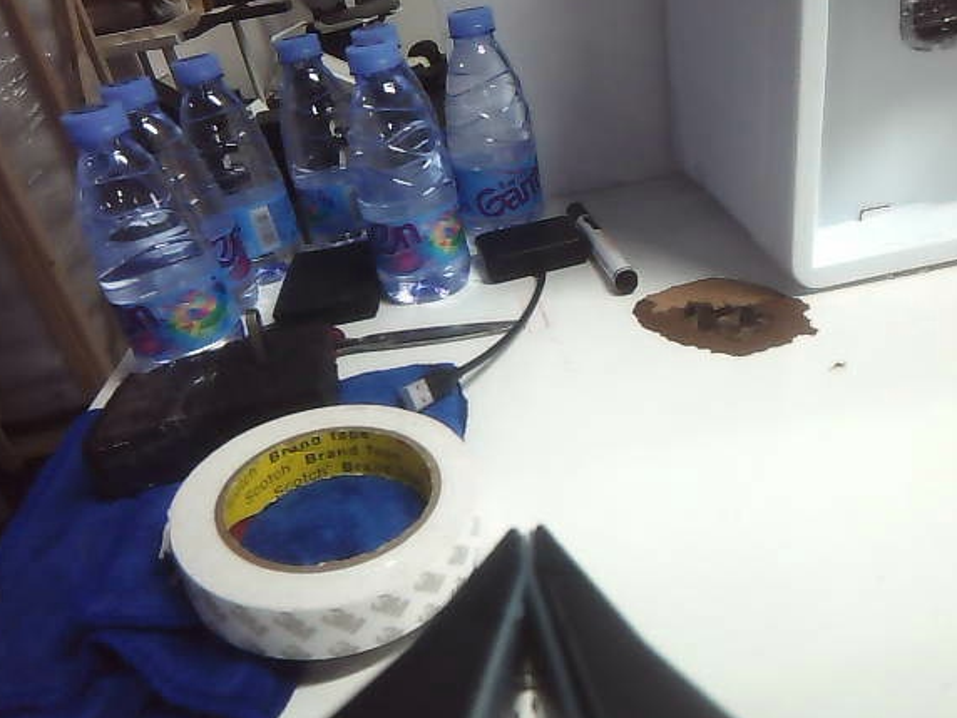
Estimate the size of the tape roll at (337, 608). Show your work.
True span ≈ 10.8 cm
Edge pixels: (185, 580), (474, 484)
Apparent span = √((474 - 185)² + (580 - 484)²) = 305 px
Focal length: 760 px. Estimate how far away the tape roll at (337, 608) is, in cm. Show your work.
Depth = focal length × true span / apparent span = 760 × 10.8 / 305 = 26.9 cm
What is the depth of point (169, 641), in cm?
27.7
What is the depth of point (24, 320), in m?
1.792
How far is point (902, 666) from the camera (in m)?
0.253
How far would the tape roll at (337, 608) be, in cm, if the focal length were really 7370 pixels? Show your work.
Depth = focal length × true span / apparent span = 7370 × 10.8 / 305 = 261.0 cm
